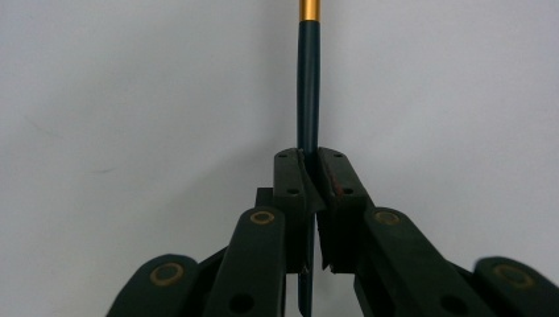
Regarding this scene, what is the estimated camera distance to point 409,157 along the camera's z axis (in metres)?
0.12

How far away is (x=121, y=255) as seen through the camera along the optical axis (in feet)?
0.41

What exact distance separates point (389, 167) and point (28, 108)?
15.8 cm

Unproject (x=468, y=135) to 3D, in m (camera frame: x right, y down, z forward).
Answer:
(0.083, -0.010, 0.124)

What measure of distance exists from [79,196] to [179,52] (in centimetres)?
7.6

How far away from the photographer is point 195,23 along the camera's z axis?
122 mm

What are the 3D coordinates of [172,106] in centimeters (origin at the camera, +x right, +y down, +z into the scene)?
(-4.6, -2.3, 12.3)

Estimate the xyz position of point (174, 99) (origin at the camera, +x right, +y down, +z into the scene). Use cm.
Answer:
(-4.5, -2.5, 12.3)

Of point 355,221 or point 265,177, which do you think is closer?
point 355,221

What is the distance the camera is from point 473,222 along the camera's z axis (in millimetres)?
126

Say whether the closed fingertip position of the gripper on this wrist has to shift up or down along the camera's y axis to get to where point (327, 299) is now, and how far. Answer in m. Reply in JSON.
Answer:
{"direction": "down", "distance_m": 0.052}

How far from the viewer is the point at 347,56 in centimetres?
12.3

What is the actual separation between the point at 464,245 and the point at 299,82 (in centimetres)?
10.5

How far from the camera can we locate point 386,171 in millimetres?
125

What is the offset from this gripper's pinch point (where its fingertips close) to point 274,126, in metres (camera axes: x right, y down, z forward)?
(-0.012, -0.022, 0.010)

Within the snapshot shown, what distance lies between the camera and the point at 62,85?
12.3 cm

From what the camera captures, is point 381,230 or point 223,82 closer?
point 381,230

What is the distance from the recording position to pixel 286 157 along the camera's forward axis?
8.9 centimetres

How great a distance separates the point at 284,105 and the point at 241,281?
8.6 cm

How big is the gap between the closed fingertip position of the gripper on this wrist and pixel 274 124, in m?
0.03

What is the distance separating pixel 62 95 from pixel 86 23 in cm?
3.3

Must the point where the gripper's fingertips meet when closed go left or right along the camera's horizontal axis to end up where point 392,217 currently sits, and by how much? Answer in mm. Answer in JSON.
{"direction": "right", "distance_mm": 18}

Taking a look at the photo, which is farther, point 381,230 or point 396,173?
point 396,173

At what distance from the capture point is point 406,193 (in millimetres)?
125

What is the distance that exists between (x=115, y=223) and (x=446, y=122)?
15.1 centimetres
